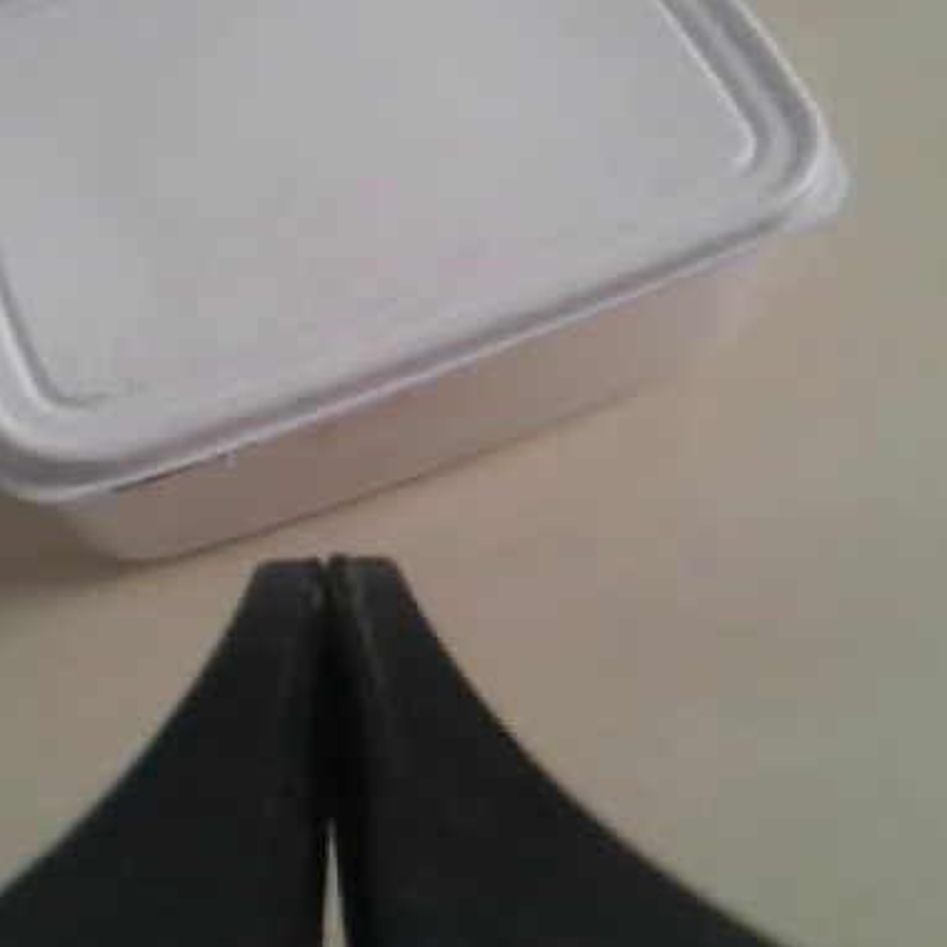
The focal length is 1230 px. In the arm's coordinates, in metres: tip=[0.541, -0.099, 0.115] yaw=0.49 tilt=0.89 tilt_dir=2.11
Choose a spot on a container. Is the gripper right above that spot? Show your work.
Container: at (368, 153)
Spot straight below the gripper: (365, 849)
Offset right in the image ≈ 0.004 m
Offset up in the image ≈ 0.126 m
Image right, in the arm's axes = (cos(yaw), sin(yaw)) = (cos(0.49), sin(0.49)) = (0.882, 0.471)
Image up, in the arm's axes = (-sin(yaw), cos(yaw)) = (-0.471, 0.882)
Move = offset right × image right + offset up × image up = 0.004 × (0.882, 0.471) + 0.126 × (-0.471, 0.882) = (-0.056, 0.113) m
Target = tip + move = (0.541, -0.099) + (-0.056, 0.113) = (0.485, 0.014) m
Length of the move = √((-0.056)² + 0.113²) = 0.126 m
Lined up (within 0.02 m)? 0.126 ≥ 0.02, so no
